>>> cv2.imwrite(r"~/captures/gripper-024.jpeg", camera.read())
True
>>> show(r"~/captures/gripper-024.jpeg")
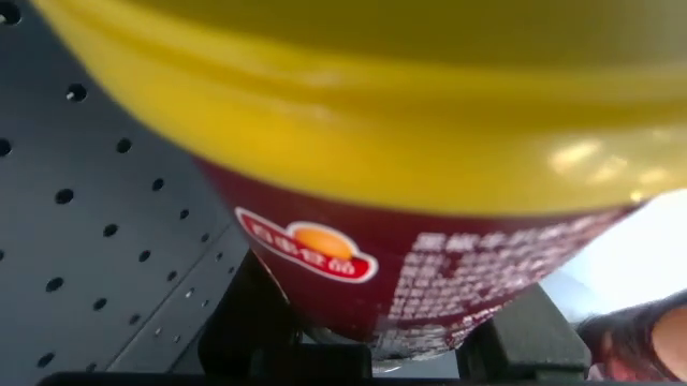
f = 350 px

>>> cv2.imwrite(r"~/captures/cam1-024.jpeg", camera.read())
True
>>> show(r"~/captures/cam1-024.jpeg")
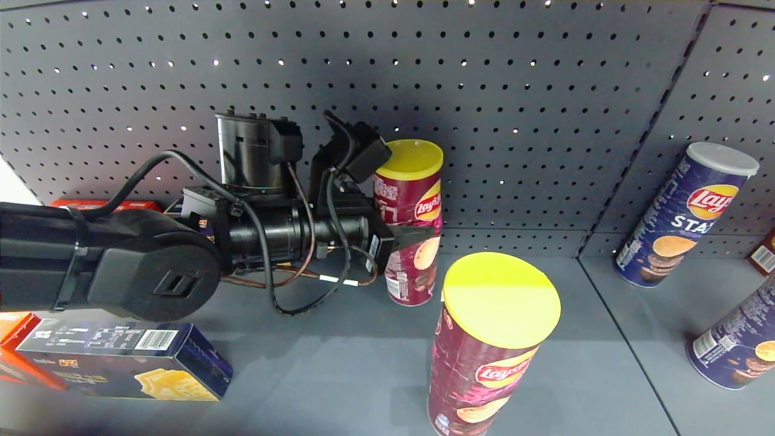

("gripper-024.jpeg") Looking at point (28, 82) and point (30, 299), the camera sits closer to point (28, 82).
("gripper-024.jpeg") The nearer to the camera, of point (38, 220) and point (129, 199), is point (38, 220).
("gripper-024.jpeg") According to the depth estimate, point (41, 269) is 11.6 centimetres from the camera.
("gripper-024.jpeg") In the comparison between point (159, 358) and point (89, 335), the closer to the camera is point (89, 335).
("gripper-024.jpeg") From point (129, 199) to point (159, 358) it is 10.9 centimetres.
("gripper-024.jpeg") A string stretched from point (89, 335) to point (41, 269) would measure 4.5 centimetres.
